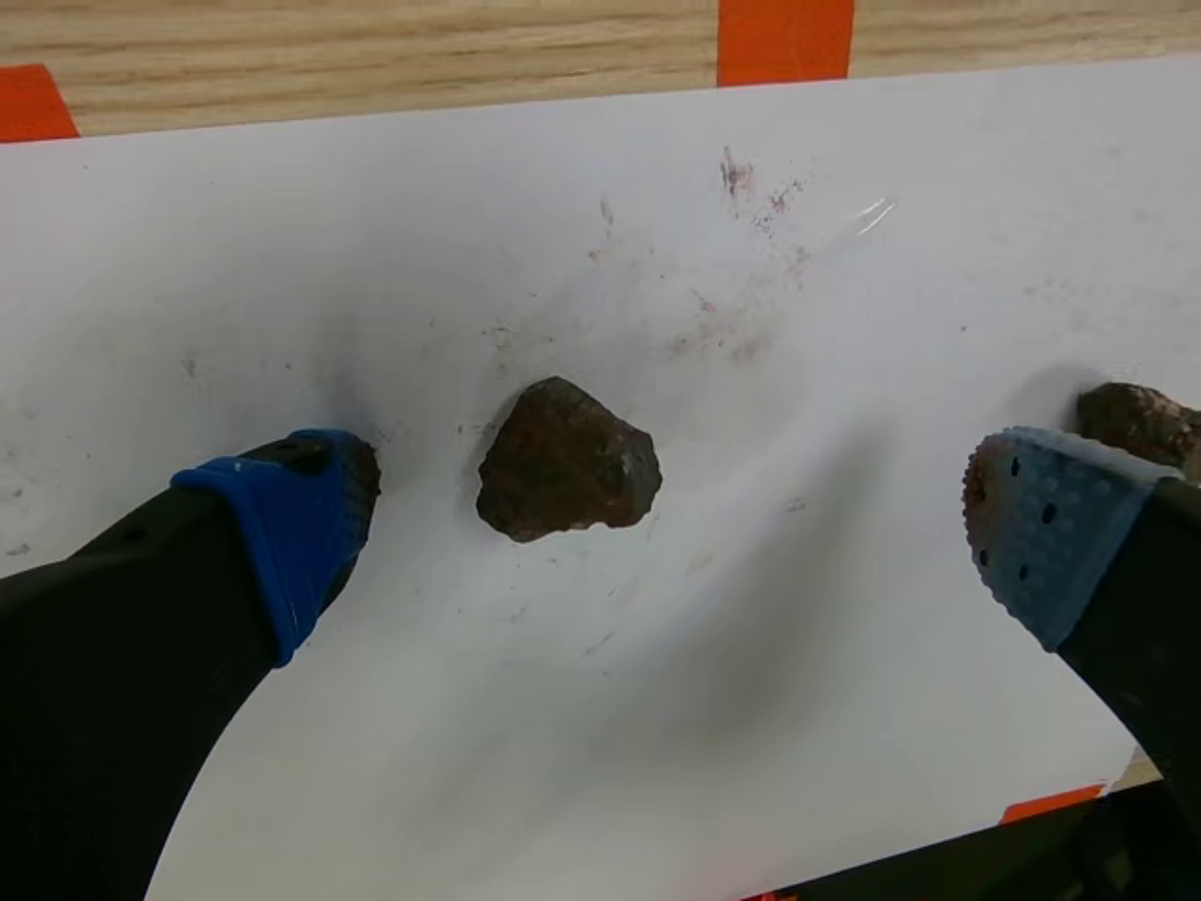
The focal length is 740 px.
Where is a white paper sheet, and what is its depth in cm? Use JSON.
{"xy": [770, 686], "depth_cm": 16.7}
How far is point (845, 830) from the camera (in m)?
0.21
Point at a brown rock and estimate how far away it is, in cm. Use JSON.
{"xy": [565, 468], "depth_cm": 10.8}
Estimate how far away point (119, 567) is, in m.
0.07
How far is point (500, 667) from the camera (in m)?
0.15
